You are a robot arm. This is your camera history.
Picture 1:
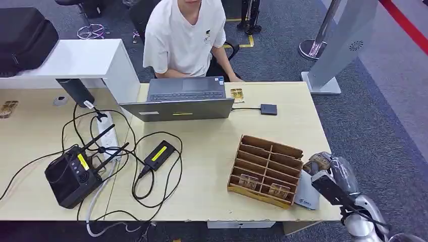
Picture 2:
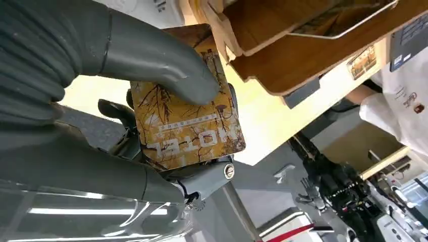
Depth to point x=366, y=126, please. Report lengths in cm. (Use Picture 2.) 263 cm
